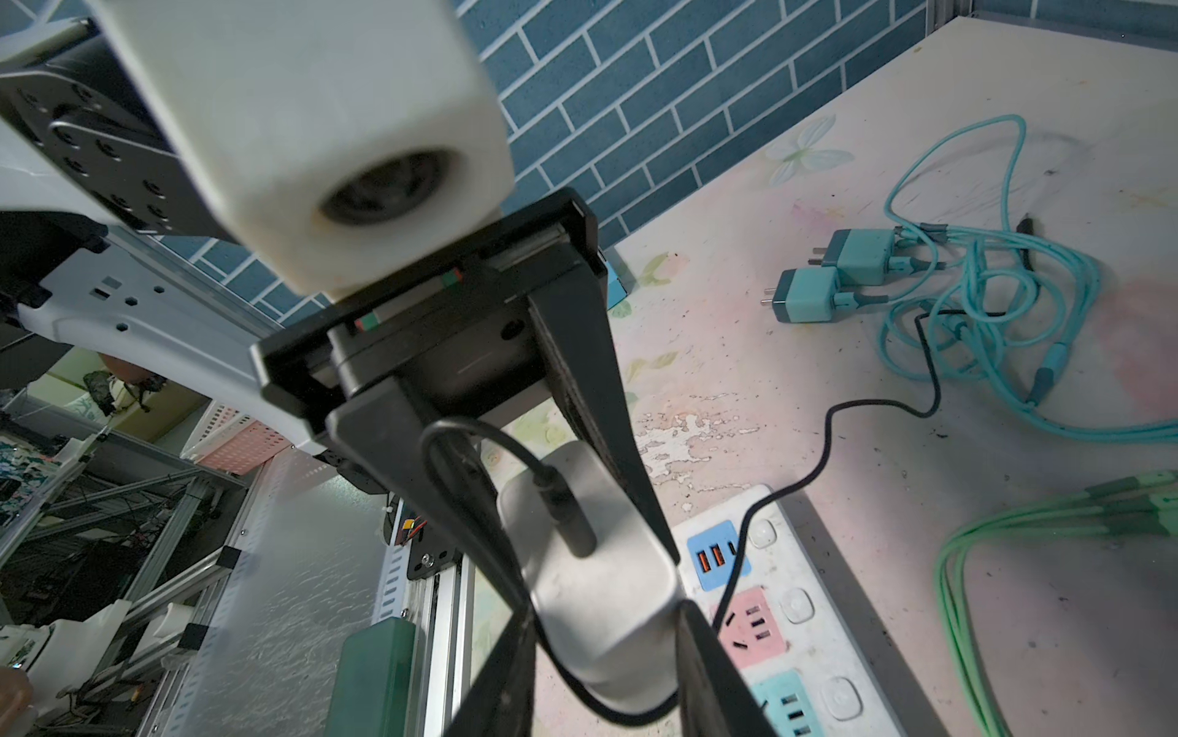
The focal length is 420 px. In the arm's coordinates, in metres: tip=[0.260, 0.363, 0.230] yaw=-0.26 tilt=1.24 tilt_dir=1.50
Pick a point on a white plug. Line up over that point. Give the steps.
White plug: at (607, 597)
Where the gripper would land: (594, 624)
Gap right in the picture ≈ 0.005 m
Gap up in the picture ≈ 0.003 m
Picture right, in the arm's axes = (cos(yaw), sin(yaw)) = (cos(-0.26), sin(-0.26)) = (0.966, -0.257)
Picture up, in the arm's axes = (-sin(yaw), cos(yaw)) = (0.257, 0.966)
Move = gap right · picture right + gap up · picture up = 0.005 · (0.966, -0.257) + 0.003 · (0.257, 0.966) = (0.006, 0.002) m
Target = tip + move = (0.260, 0.363) + (0.006, 0.002) = (0.266, 0.365) m
Length of the move = √(0.006² + 0.002²) = 0.006 m
Lined up to begin with (within 0.02 m)? 0.006 < 0.02, so yes
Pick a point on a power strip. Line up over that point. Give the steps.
Power strip: at (787, 640)
Where the gripper would land: (594, 624)
Gap right in the picture ≈ 0.020 m
Gap up in the picture ≈ 0.028 m, after correcting for the viewing angle (in raw pixels, the point is below the landing spot)
Picture right, in the arm's axes = (cos(yaw), sin(yaw)) = (cos(-0.26), sin(-0.26)) = (0.966, -0.257)
Picture up, in the arm's axes = (-sin(yaw), cos(yaw)) = (0.257, 0.966)
Move = gap right · picture right + gap up · picture up = 0.020 · (0.966, -0.257) + 0.028 · (0.257, 0.966) = (0.027, 0.022) m
Target = tip + move = (0.260, 0.363) + (0.027, 0.022) = (0.287, 0.385) m
Length of the move = √(0.027² + 0.022²) = 0.035 m
Lined up to begin with (within 0.02 m)? 0.035 ≥ 0.02, so no
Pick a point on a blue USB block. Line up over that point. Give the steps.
Blue USB block: at (713, 546)
Where the gripper would land: (594, 624)
Gap right in the picture ≈ -0.011 m, after correcting for the viewing angle (in raw pixels, the point is right of the landing spot)
Gap up in the picture ≈ 0.084 m
Picture right, in the arm's axes = (cos(yaw), sin(yaw)) = (cos(-0.26), sin(-0.26)) = (0.966, -0.257)
Picture up, in the arm's axes = (-sin(yaw), cos(yaw)) = (0.257, 0.966)
Move = gap right · picture right + gap up · picture up = -0.011 · (0.966, -0.257) + 0.084 · (0.257, 0.966) = (0.011, 0.084) m
Target = tip + move = (0.260, 0.363) + (0.011, 0.084) = (0.271, 0.447) m
Length of the move = √(0.011² + 0.084²) = 0.085 m
Lined up to begin with (within 0.02 m)? 0.085 ≥ 0.02, so no
